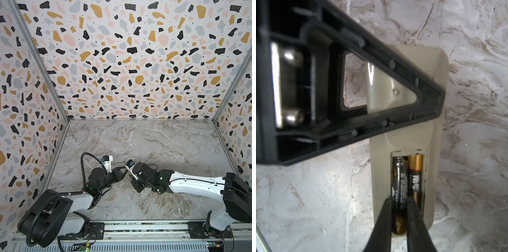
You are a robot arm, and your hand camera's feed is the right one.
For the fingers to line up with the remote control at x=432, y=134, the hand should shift 2.1 centimeters to the right.
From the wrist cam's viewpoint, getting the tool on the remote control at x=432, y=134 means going up.
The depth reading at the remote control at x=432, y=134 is 8.7 centimeters.
